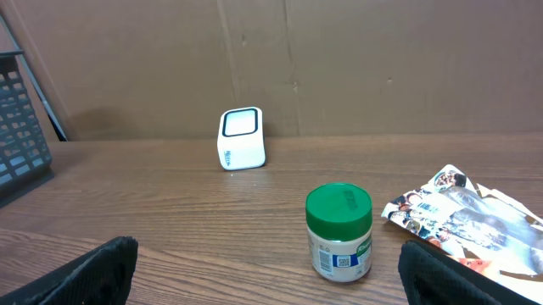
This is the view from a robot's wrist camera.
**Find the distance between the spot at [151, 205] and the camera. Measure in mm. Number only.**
476

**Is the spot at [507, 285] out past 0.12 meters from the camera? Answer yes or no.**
yes

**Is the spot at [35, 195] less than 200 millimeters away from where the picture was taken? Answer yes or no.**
no

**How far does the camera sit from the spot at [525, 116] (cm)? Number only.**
50.0

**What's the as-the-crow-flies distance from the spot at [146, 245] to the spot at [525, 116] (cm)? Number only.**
68.2

